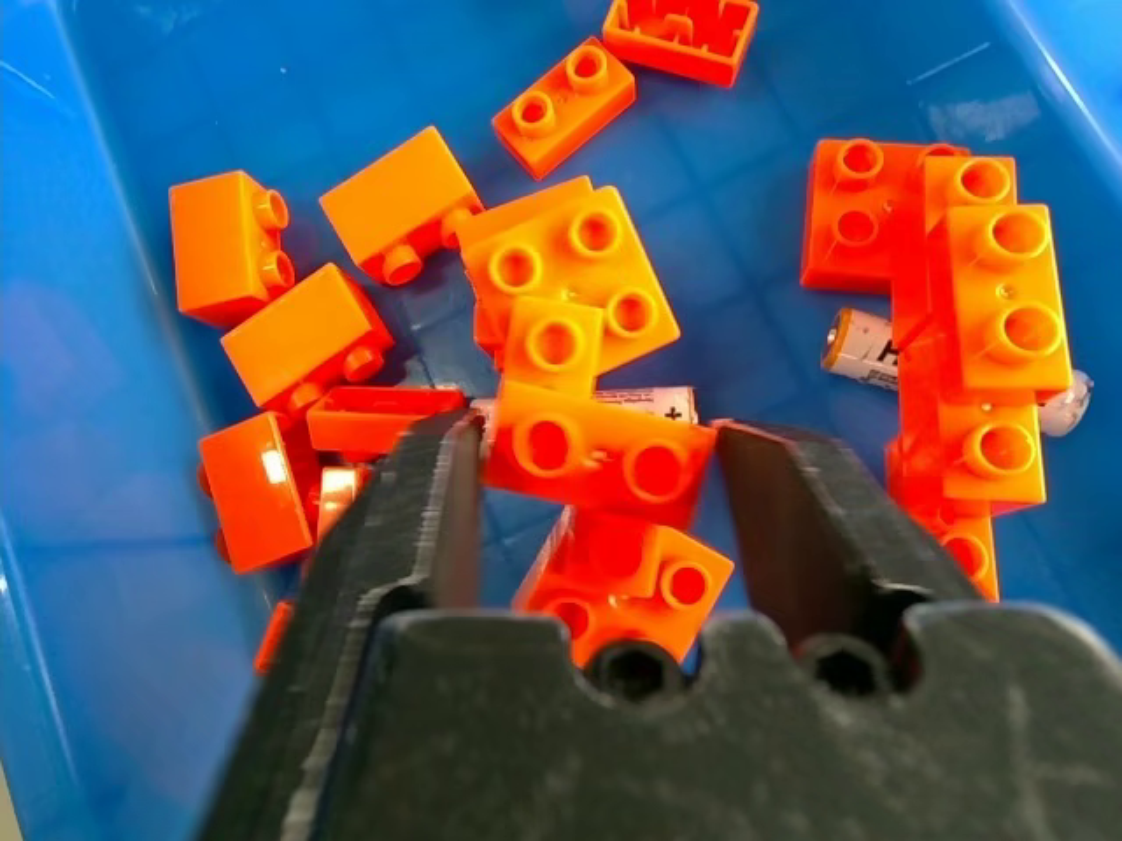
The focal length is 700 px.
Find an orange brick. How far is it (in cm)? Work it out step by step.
Position in the image: (586, 91)
Edges: (513, 152), (620, 62)
Size in the image = √((620 − 513)² + (152 − 62)²) = 140 px
Real size ≈ 3.0 cm
Depth = focal length × real size / size in the image = 700 × 3.0 / 140 = 15.0 cm
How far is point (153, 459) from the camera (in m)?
0.139
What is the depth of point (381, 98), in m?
0.167
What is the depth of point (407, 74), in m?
0.167
